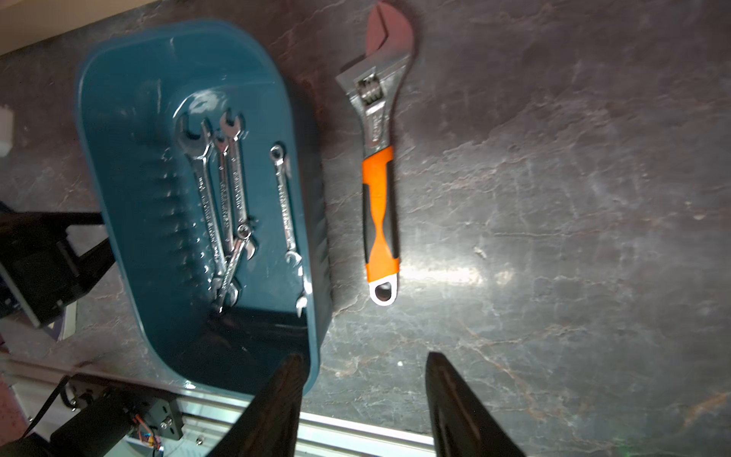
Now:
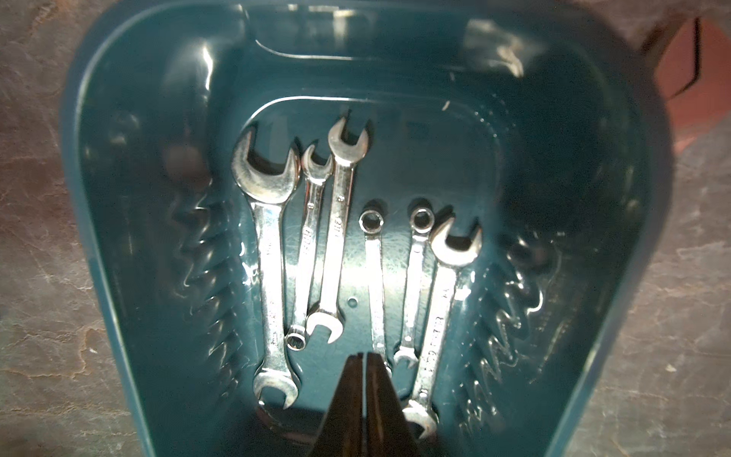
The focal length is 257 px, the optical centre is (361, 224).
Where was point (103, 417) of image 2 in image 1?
[135, 327]
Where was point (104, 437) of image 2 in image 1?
[137, 344]
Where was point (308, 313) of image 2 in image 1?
[233, 231]
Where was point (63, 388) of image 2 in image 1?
[113, 306]
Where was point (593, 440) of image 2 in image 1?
[443, 321]
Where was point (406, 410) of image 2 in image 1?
[303, 301]
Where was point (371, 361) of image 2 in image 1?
on the gripper
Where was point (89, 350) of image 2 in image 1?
hidden
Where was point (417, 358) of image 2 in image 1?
[301, 258]
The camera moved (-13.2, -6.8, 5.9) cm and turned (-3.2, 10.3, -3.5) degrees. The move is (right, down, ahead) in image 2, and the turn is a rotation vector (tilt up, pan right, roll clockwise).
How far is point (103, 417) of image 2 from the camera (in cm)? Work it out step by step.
Same point in image 1: (135, 327)
Lens distortion: small, but non-square pixels can throw off triangulation
Estimated depth ~ 22.2 cm
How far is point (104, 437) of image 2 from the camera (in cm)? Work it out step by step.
Same point in image 1: (137, 344)
Lens distortion: small, but non-square pixels can throw off triangulation
Estimated depth ~ 23.1 cm
